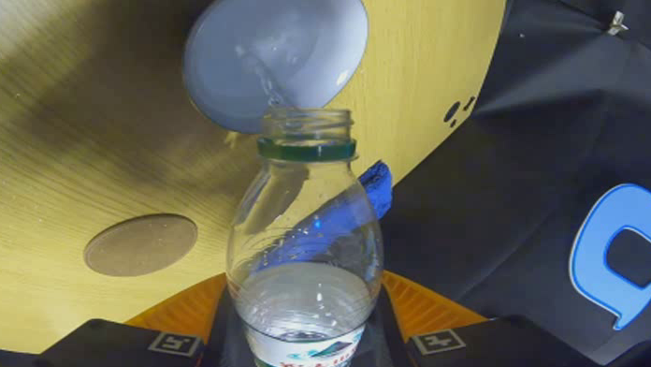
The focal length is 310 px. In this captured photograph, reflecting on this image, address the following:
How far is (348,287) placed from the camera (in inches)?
3.98

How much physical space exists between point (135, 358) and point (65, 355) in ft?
0.08

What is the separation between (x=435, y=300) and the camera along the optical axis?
109 mm

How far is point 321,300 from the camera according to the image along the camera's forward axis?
9.8 cm

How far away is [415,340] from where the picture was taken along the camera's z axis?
7.7cm

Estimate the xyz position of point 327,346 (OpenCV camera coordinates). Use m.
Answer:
(0.003, 0.071, 0.103)

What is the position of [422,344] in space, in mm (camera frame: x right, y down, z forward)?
(29, 52, 75)

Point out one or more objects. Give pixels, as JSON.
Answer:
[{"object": "counter", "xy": [11, 99]}, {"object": "open teacup", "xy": [275, 50]}, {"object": "water bottle", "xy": [305, 241]}]

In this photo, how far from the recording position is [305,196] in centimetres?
9.8

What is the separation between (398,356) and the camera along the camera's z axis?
3.05 inches

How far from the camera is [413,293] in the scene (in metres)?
0.12

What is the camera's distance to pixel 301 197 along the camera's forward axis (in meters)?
0.10

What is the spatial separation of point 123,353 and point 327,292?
7.0 centimetres
